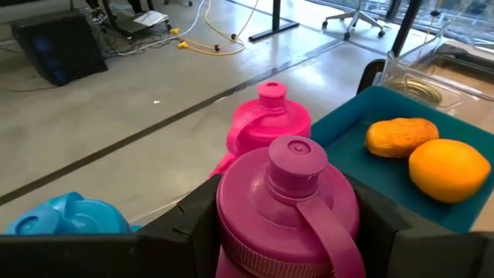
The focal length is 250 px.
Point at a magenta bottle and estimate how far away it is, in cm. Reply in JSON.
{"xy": [287, 216], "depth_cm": 7.5}
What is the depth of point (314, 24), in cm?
314.6
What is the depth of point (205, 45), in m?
2.754
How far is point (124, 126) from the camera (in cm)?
178.3
